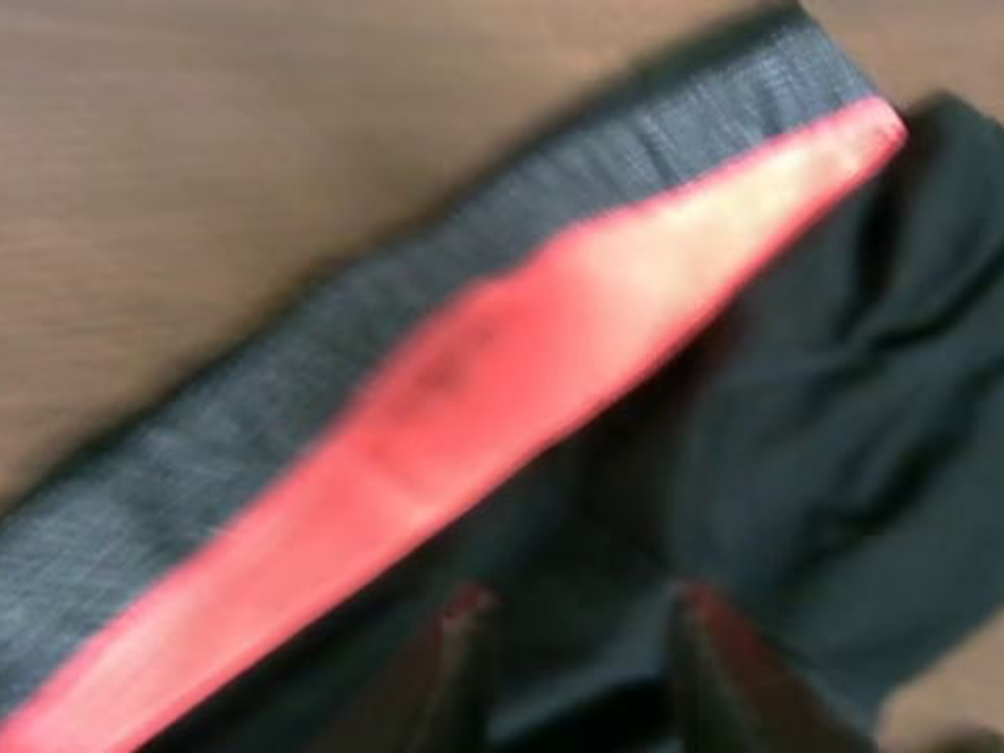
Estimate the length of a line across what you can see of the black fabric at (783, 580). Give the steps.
Real size ~ 12.6 cm
Edges: (629, 396), (883, 699)
Size in the image = sqrt((883 - 629)**2 + (699 - 396)**2) = 395 px
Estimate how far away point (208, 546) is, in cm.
18.2
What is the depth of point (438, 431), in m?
0.202
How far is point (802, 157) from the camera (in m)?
0.253
